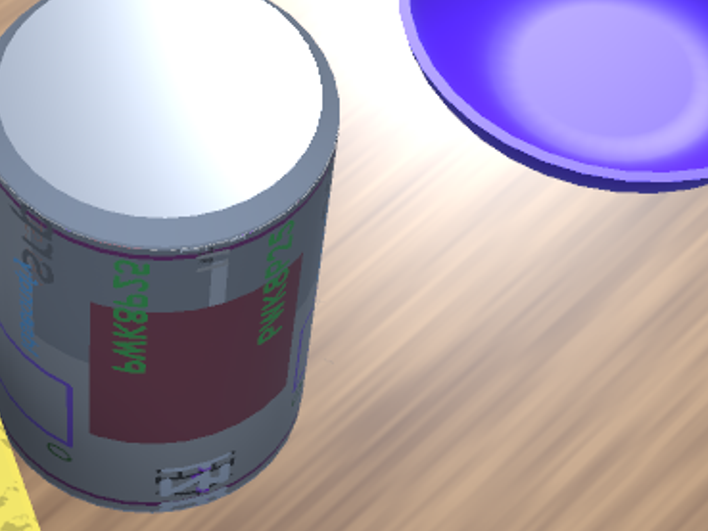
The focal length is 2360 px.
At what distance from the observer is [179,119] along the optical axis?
472 mm

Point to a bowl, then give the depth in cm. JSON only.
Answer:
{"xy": [622, 18], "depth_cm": 64.4}

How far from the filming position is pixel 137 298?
1.546 ft

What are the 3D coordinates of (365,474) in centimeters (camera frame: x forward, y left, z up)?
(55.6, -0.3, -4.9)

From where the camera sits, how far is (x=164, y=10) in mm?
489

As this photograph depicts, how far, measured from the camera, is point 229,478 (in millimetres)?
538

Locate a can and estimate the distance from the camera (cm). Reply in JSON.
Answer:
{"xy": [152, 232], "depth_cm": 45.7}

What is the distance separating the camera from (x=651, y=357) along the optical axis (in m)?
0.584

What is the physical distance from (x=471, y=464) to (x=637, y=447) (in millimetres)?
40

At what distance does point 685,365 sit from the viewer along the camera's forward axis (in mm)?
583

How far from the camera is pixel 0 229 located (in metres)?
0.480

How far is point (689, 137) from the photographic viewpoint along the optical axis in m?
0.621

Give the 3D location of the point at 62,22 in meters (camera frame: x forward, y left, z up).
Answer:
(0.485, 0.060, 0.050)
